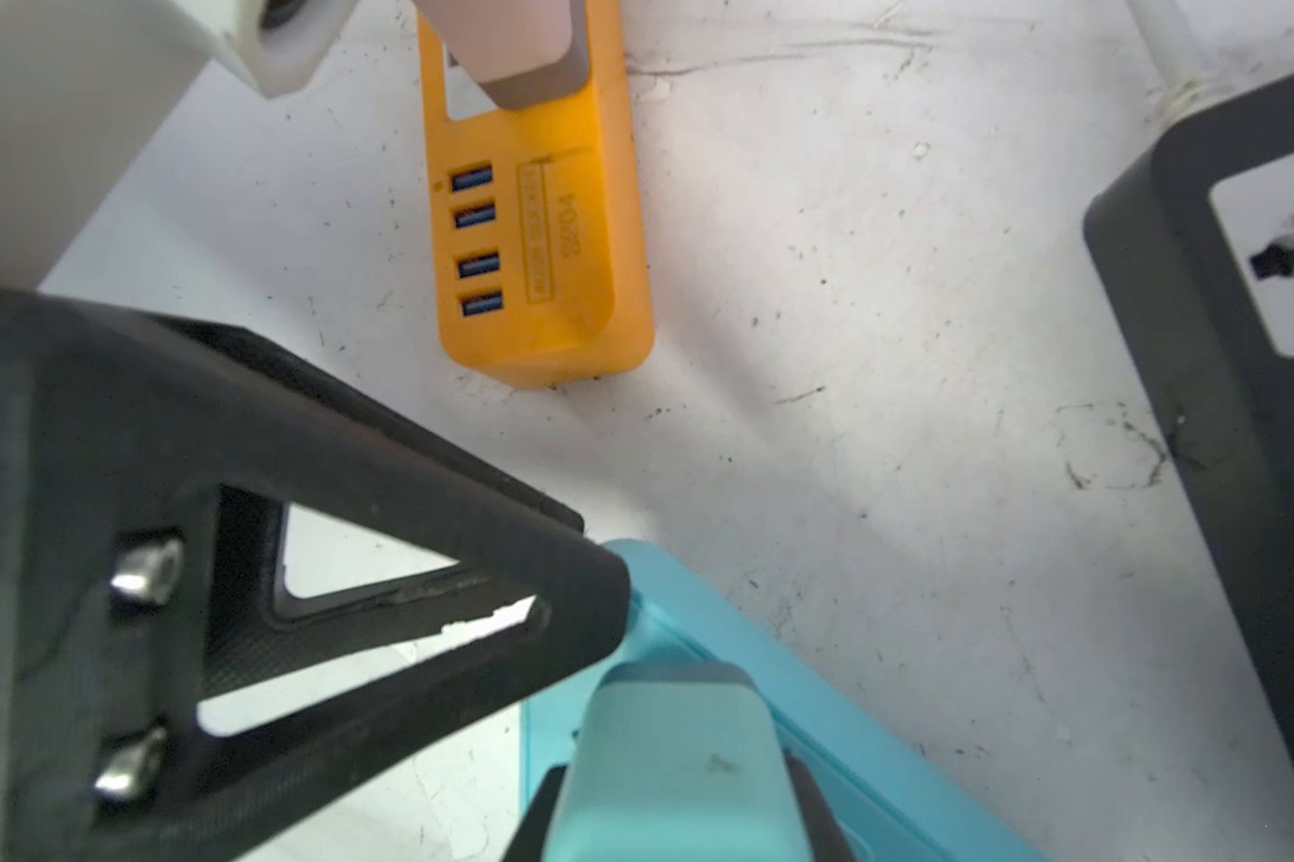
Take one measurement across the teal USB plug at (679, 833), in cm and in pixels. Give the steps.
Real span: about 2.4 cm
Edge pixels: (549, 833), (805, 833)
Apparent span = 805 - 549 = 256 px
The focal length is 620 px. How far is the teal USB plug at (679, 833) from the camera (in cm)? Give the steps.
Distance from the camera = focal length * real span / apparent span = 620 * 2.4 / 256 = 5.8 cm
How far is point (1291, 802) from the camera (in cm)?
13.2
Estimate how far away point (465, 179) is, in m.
0.16
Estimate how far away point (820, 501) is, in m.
0.16
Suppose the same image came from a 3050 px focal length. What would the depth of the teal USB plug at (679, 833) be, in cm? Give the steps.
Distance from the camera = focal length * real span / apparent span = 3050 * 2.4 / 256 = 28.6 cm
